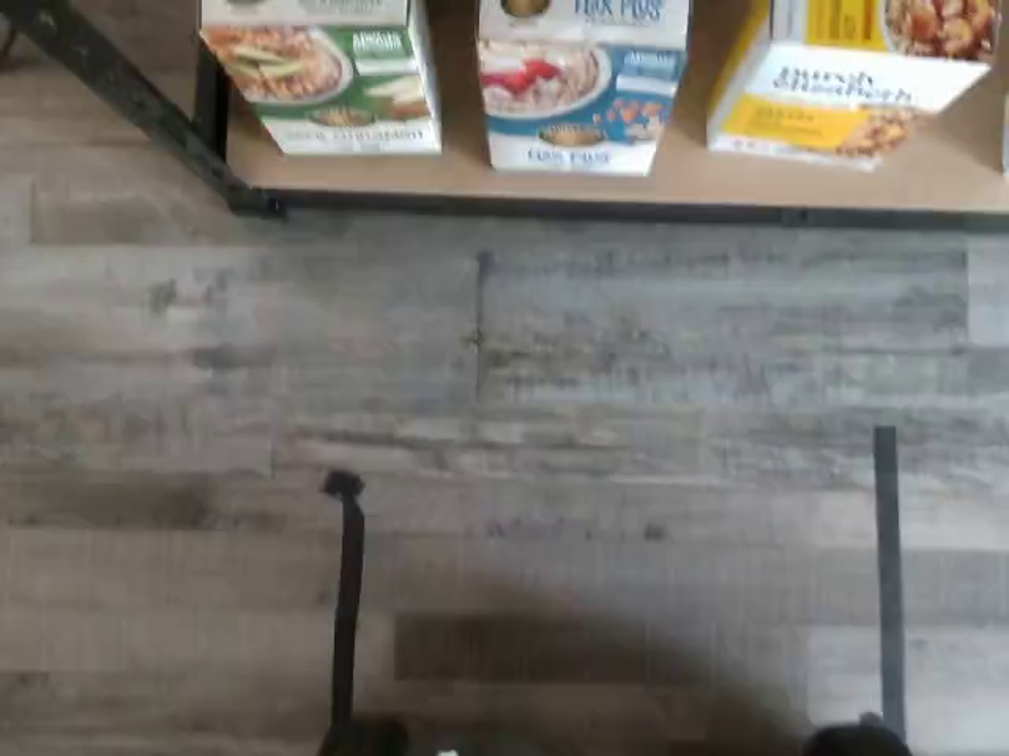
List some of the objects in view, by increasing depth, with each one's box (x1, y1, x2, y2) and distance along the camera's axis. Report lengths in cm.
1. yellow cereal box: [708, 0, 1000, 169], 60.0 cm
2. blue oatmeal box: [478, 0, 689, 175], 60.8 cm
3. green oatmeal box: [200, 0, 441, 154], 61.5 cm

